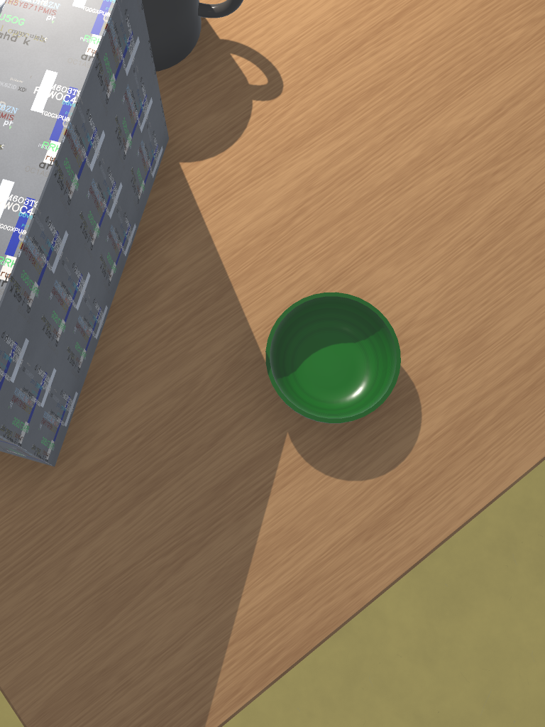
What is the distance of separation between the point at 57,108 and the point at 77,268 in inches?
4.20

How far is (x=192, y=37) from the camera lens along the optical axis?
25.93 inches

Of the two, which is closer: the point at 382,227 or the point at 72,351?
the point at 72,351

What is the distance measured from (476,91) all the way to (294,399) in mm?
292

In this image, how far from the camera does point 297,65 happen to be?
0.669 metres

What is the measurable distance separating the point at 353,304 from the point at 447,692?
0.804m

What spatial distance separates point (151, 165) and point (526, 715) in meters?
0.962

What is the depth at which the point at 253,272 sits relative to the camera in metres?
0.624

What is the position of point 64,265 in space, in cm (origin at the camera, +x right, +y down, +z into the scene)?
(-12.1, -5.6, 48.8)

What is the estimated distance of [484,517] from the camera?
1.253 m

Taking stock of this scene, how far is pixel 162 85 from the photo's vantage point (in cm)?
66.2

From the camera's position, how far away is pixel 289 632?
0.560 metres

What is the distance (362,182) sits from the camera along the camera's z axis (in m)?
0.644

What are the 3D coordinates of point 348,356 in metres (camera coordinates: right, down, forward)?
(0.054, -0.005, 0.604)

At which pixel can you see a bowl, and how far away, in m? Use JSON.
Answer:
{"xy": [333, 357], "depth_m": 0.604}

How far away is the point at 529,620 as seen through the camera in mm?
1217

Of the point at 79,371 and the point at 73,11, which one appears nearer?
the point at 73,11

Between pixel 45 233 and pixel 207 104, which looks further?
pixel 207 104
